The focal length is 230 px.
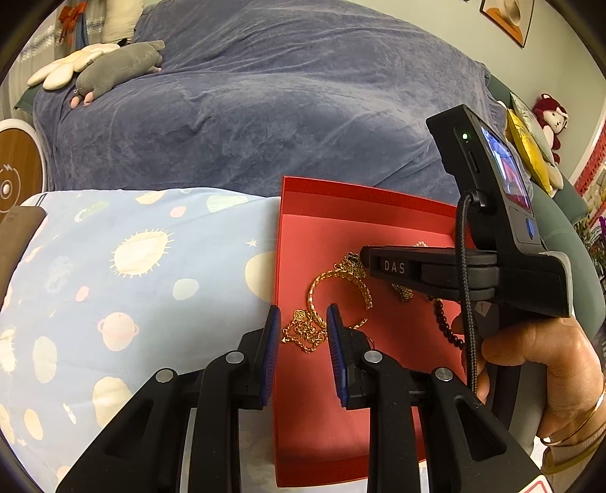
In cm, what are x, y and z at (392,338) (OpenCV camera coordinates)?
(7.7, 7.3, 18.5)

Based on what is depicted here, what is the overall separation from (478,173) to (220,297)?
19.1 cm

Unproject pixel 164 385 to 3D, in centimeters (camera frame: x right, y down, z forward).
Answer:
(-4.7, 4.4, 6.0)

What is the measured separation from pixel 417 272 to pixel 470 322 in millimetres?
37

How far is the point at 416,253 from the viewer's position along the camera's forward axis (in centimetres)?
10.1

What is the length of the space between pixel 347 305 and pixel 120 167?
822 mm

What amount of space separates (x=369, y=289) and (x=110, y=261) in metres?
0.26

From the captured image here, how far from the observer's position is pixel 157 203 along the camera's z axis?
22.2cm

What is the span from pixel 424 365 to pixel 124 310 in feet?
0.87

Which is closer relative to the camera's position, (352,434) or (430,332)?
(352,434)

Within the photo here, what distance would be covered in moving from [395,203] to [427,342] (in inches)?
5.82

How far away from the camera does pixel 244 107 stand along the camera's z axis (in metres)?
0.53

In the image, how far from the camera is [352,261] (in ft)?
0.74

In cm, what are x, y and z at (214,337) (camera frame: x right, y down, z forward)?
(-6.7, 6.1, 15.9)

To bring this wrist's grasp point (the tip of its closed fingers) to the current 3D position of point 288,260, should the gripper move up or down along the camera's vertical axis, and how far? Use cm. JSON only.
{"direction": "up", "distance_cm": 3.0}

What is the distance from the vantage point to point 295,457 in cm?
11.6

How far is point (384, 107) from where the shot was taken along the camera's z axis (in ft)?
2.06

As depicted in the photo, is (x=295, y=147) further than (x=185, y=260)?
Yes

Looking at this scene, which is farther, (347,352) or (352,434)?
(352,434)

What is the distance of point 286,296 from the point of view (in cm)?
19.2

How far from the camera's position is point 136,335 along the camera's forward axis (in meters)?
0.14

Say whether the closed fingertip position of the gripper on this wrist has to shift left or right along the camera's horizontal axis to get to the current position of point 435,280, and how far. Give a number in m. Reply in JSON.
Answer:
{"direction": "right", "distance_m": 0.058}

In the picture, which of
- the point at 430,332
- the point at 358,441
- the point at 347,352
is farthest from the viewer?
the point at 430,332

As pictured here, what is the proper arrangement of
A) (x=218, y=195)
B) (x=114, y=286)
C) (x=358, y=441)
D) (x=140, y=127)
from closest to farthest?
(x=358, y=441)
(x=114, y=286)
(x=218, y=195)
(x=140, y=127)

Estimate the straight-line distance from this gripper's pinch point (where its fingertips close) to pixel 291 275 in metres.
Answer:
0.08

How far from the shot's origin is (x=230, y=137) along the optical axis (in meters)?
0.57

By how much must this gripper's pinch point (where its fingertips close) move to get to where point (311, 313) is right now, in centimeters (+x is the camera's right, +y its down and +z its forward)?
(0.6, 1.3, 5.5)
